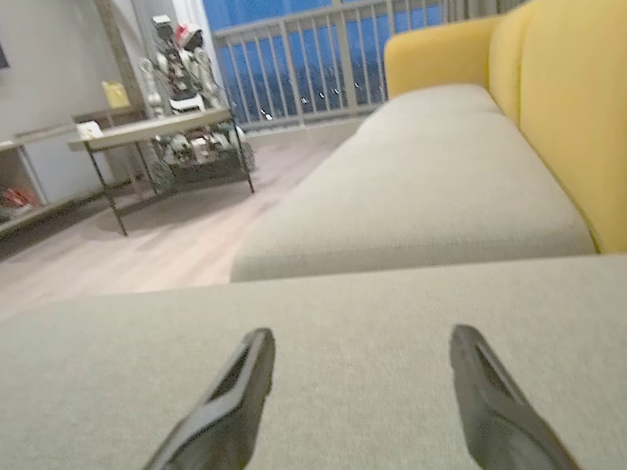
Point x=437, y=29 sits 2.7 m from the camera.
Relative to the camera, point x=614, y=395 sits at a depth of 0.2 m.
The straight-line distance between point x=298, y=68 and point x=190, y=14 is 0.9 m.
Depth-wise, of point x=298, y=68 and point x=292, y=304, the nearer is point x=292, y=304.
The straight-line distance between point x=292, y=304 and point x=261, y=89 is 4.0 m.
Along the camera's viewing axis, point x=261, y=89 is 4.2 m out.
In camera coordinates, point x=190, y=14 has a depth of 4.0 m.
